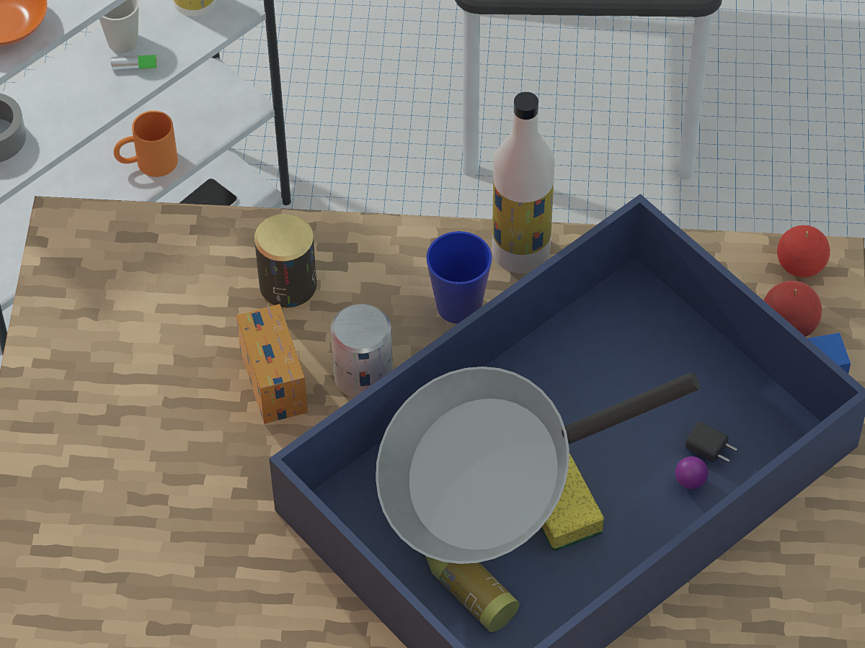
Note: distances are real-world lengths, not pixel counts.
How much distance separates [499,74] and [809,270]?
151.2 cm

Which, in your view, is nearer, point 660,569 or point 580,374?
point 660,569

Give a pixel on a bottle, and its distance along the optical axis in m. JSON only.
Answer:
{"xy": [476, 592], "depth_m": 3.031}

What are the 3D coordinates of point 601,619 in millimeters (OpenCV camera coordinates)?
(193, 339, 2971)

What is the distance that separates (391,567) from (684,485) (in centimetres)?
36.9

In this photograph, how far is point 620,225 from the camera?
3275 millimetres

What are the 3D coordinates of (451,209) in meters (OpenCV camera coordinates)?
(0.033, -0.200, 4.551)

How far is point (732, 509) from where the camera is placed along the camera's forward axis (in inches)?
119.37

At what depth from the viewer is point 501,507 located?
3052 mm

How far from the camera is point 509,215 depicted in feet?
10.70

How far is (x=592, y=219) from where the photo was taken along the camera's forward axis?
178.57 inches

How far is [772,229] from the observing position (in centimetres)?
452.1

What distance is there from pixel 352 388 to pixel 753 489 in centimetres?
52.2

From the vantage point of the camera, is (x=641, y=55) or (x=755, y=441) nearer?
(x=755, y=441)

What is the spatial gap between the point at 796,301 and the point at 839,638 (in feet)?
1.45

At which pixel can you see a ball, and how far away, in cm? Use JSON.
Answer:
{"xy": [691, 472], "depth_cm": 313.3}

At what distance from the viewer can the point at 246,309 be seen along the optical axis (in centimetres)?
332.5

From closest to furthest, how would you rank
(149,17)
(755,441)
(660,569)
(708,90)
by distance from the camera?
(660,569), (755,441), (149,17), (708,90)

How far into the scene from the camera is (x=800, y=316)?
3.24m
